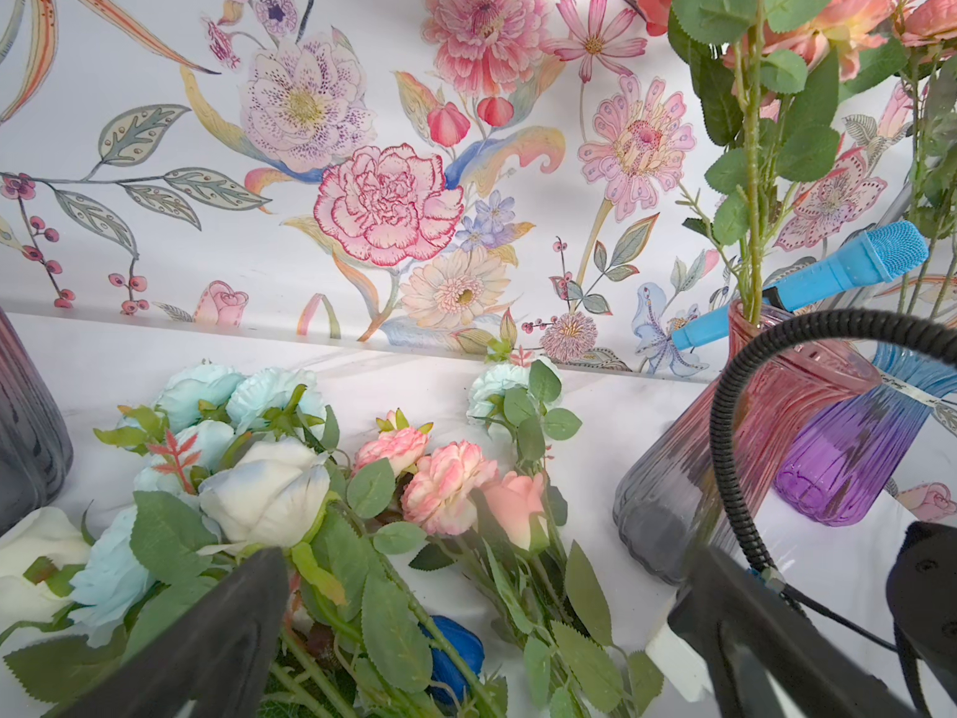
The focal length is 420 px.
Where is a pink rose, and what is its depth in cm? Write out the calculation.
Position in the image: (386, 207)
Opposite edges: (321, 183), (456, 223)
Size in pixels = √((456 - 321)² + (223 - 183)²) = 141 px
Actual size ≈ 14.8 cm
Depth = focal length × actual size / size in pixels = 420 × 14.8 / 141 = 44.1 cm
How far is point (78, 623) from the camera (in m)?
0.202
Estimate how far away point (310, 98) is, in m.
0.395
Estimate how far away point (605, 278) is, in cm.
58.7
